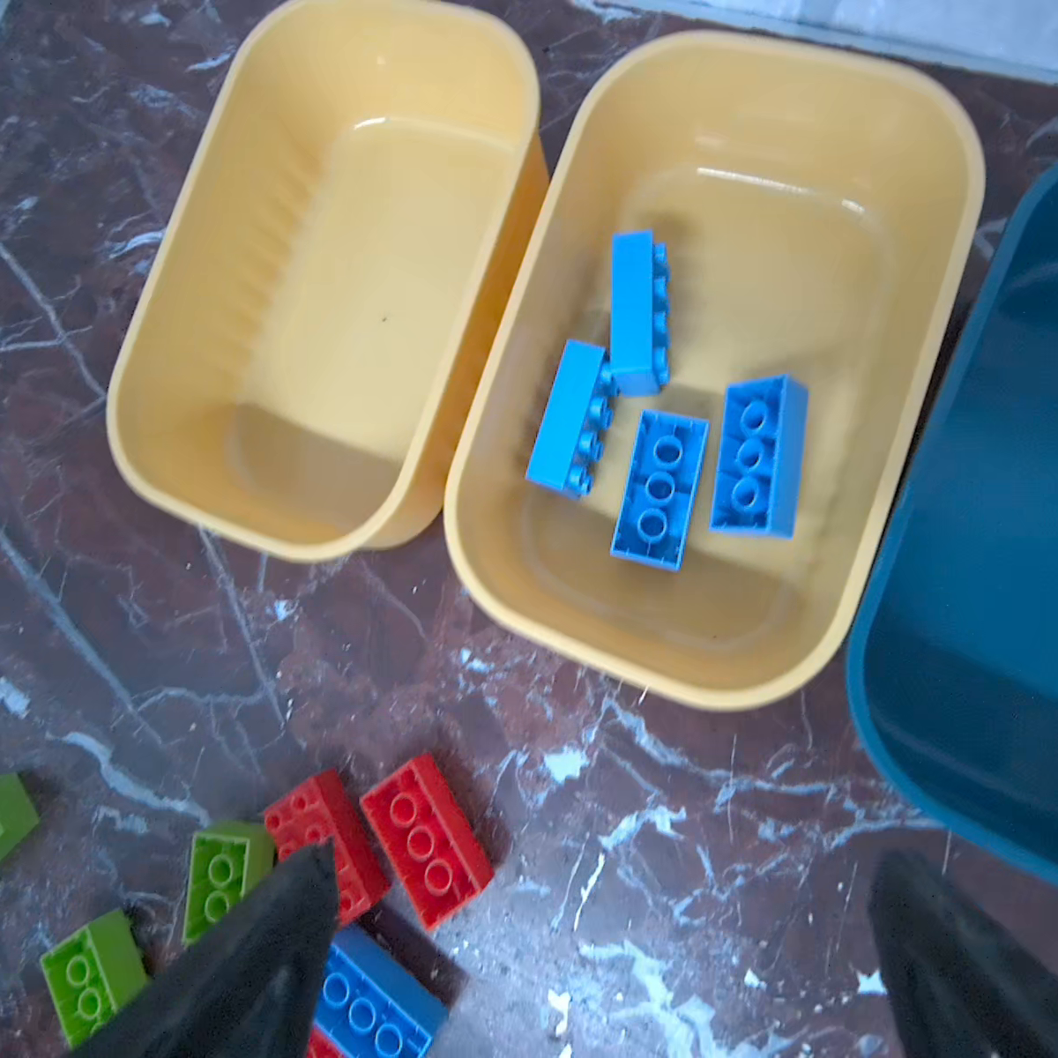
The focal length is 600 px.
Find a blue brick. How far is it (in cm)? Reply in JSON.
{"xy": [567, 453], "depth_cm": 26.9}
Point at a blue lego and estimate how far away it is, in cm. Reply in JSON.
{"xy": [655, 516], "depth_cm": 27.1}
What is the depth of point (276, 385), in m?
0.34
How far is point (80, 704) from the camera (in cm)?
34.3
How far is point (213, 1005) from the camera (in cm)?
6.6
